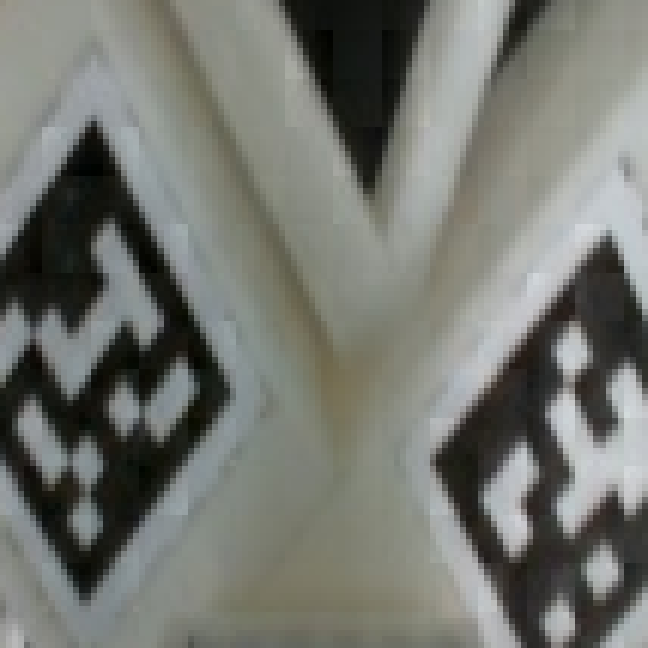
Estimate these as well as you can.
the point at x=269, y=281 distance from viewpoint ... 8.9 cm
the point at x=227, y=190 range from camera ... 8.8 cm
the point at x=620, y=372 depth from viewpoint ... 8.9 cm
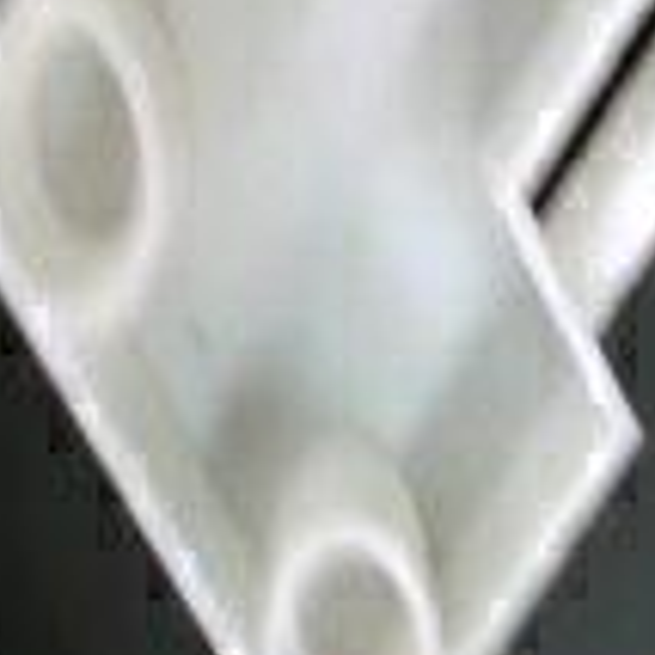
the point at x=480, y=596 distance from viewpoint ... 17.7 cm
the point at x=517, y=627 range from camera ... 20.2 cm
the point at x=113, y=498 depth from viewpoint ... 20.0 cm
